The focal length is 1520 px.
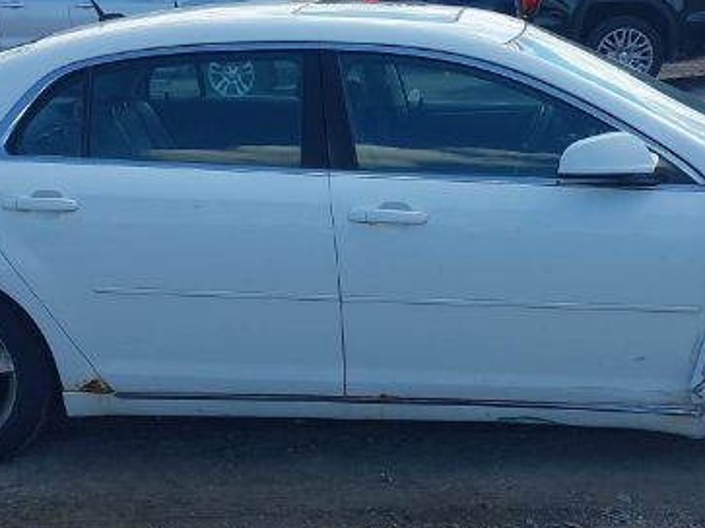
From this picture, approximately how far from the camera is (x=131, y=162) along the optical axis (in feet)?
17.5

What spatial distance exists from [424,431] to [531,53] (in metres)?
1.48

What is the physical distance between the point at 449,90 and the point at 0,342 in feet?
5.93

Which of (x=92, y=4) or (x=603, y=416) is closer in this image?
(x=603, y=416)

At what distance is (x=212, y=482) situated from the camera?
17.7 ft

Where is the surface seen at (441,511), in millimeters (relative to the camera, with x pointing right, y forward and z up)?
(299, 5059, -827)

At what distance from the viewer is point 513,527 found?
4915 millimetres

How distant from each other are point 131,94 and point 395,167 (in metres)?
0.99

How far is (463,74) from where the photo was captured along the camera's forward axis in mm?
5242

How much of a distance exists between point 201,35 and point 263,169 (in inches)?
22.3

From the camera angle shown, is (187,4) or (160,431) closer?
(160,431)

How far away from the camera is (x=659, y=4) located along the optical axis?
1644cm

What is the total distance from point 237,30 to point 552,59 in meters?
1.12

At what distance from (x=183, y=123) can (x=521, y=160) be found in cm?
120

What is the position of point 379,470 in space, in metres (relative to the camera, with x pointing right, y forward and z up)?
(0.10, 5.42, -0.74)

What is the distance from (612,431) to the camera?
224 inches

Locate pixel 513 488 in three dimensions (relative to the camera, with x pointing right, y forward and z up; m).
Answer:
(0.56, 5.22, -0.77)

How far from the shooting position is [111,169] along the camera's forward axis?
531cm

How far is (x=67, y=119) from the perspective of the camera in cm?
542

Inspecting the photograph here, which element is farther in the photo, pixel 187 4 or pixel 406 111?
pixel 187 4

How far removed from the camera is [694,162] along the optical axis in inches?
200
